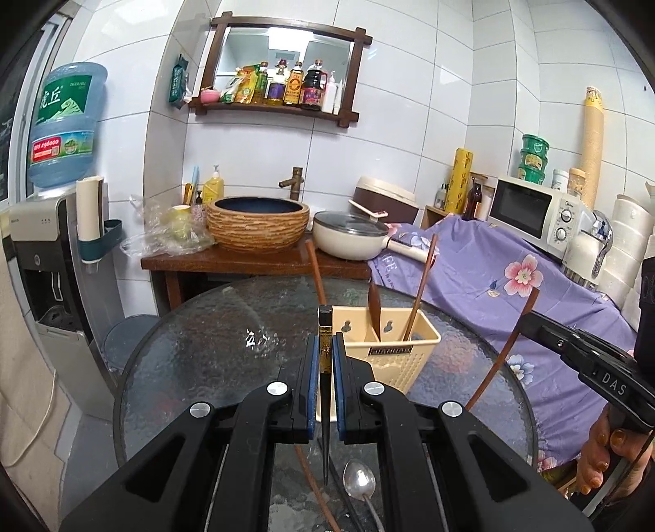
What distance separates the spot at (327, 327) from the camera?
Approx. 12.3 centimetres.
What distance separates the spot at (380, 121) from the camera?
Approx. 106.2 centimetres.
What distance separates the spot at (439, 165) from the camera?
Approx. 122.7 centimetres.
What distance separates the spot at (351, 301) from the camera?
Approx. 64.7 centimetres.
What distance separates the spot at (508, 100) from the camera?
Approx. 79.7 centimetres.
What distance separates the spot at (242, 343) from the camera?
Approx. 43.9 centimetres.
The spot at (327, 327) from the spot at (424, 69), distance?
Approx. 151.2 centimetres.
